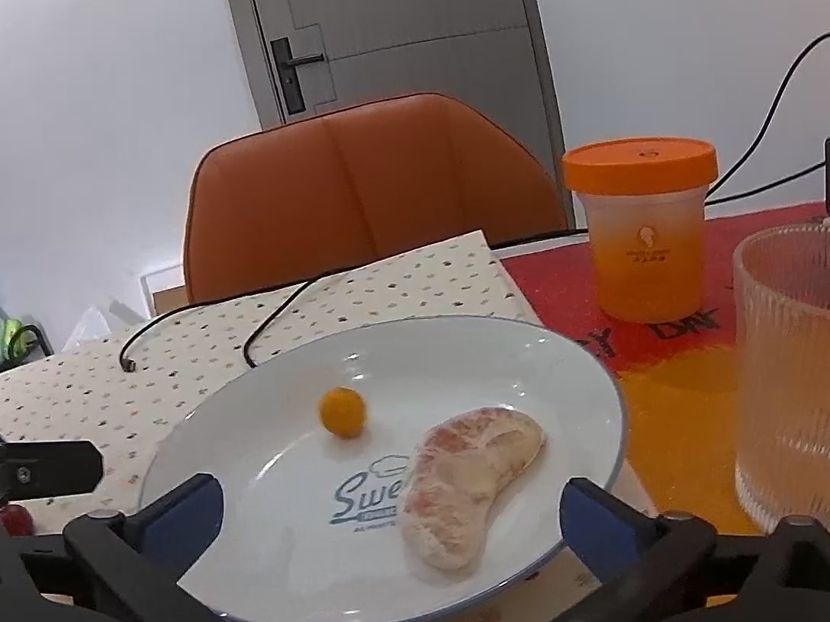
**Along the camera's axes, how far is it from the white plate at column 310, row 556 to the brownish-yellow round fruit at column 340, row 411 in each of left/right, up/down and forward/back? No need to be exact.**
right by 1 cm; up by 5 cm; forward by 6 cm

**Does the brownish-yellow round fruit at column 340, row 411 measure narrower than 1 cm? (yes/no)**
no

